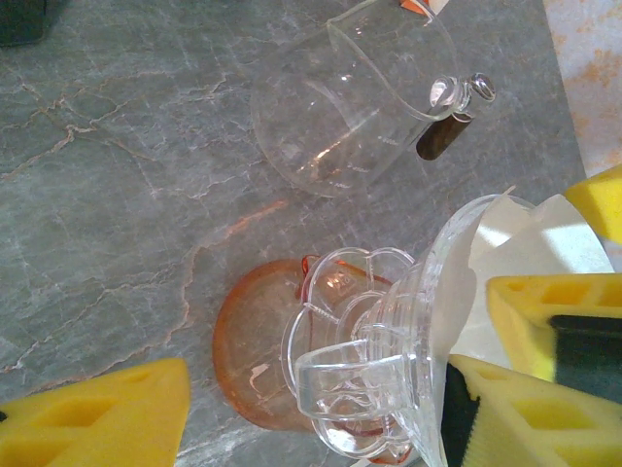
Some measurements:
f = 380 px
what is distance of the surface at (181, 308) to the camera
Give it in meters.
0.223m or so.

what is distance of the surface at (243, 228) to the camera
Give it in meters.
0.253m or so.

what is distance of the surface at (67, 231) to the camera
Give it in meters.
0.199m or so.

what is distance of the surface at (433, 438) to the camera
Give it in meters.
0.095m or so.

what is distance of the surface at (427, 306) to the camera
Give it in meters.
0.097m or so.

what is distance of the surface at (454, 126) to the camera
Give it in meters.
0.273m or so.

